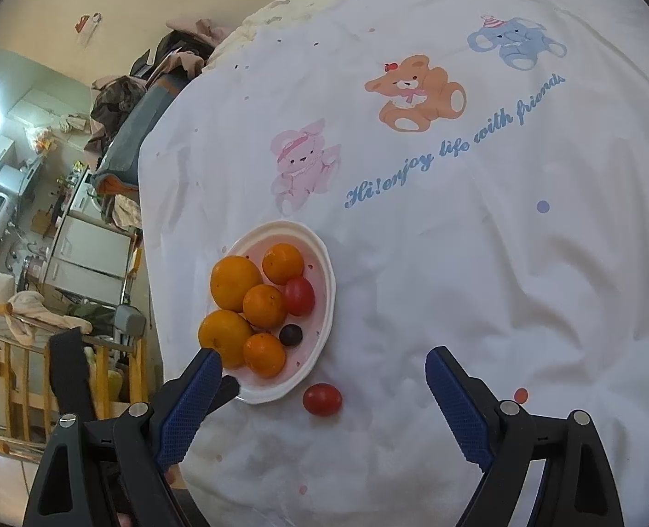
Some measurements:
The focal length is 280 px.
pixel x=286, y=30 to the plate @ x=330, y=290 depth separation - 29.5 centimetres
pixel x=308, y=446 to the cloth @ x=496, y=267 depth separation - 4.0 centimetres
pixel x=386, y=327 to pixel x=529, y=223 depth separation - 5.2 centimetres
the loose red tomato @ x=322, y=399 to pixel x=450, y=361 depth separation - 11.6 centimetres
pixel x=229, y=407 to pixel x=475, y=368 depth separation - 11.3 centimetres
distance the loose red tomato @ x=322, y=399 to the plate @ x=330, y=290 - 9.2 centimetres
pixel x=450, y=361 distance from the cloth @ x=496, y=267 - 11.7 centimetres
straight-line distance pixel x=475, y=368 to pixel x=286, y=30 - 78.3 centimetres
